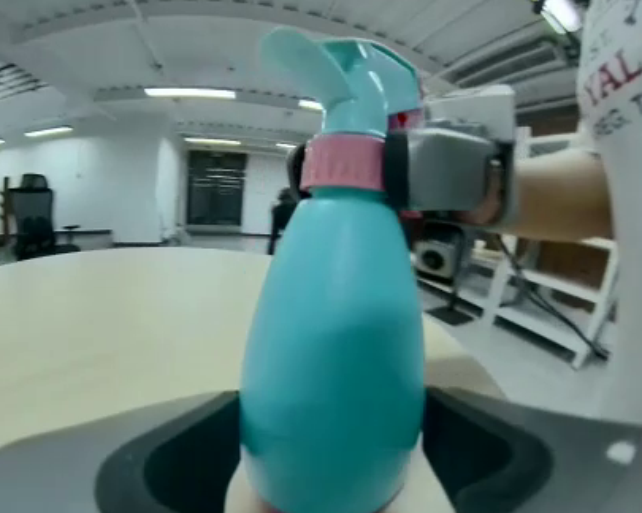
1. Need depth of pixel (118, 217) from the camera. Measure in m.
I'd estimate 4.338 m.
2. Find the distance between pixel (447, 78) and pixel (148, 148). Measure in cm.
I'd say 550.0 cm.
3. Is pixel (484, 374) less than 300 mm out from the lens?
yes
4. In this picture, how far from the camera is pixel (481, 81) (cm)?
I'd say 216.3 cm.
